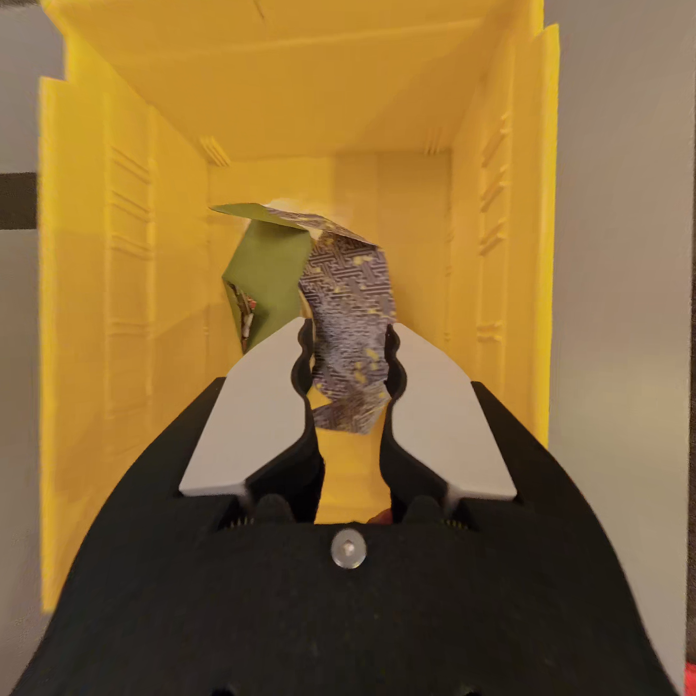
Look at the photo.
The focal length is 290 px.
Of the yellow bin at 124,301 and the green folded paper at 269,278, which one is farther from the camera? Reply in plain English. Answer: I think the green folded paper.
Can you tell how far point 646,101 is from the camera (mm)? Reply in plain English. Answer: Around 193 mm.
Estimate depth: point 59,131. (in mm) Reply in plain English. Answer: 132 mm from the camera.
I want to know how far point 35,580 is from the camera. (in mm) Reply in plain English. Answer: Point 35,580 sits about 252 mm away.
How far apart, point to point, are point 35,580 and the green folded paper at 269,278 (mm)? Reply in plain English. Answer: Roughly 331 mm in a straight line.
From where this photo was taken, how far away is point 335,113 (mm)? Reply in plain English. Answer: The depth is 178 mm.
